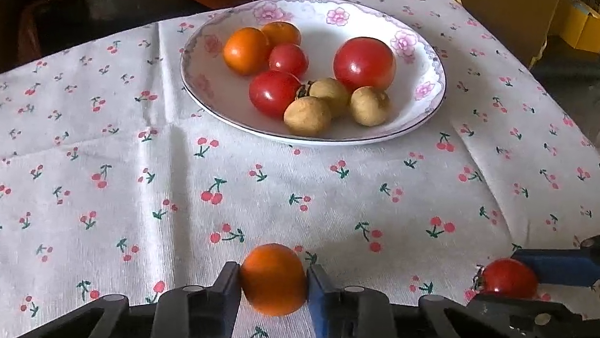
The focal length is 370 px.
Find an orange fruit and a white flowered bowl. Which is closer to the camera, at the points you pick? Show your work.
Orange fruit: at (272, 277), depth: about 13.7 cm
White flowered bowl: at (326, 23), depth: about 29.1 cm
Compare the depths: 13.7 < 29.1
Closer to the camera: orange fruit
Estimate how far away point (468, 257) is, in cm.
17.8
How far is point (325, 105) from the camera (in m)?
0.20
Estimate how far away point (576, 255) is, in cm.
12.7
